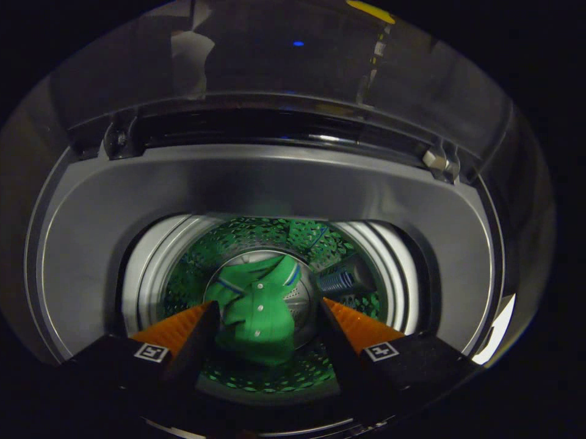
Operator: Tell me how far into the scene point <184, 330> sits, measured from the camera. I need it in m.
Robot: 0.091
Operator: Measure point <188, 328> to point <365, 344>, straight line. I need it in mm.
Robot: 106
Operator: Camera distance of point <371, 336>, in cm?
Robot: 9.0
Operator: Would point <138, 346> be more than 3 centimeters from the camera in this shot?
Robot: Yep.
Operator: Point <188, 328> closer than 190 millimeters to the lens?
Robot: Yep.
